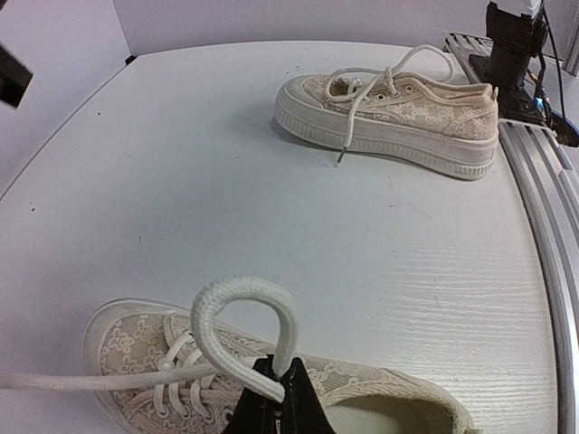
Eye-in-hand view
1. What 3D move, in the hand's own frame, puts the fingertips on the shoe at x=409, y=117?
Head 11.9 centimeters right, 5.4 centimeters up and 21.6 centimeters forward.
2. What is the separation between the fingertips and the cream-white fabric sneaker at x=133, y=336?
About 12.1 centimeters.
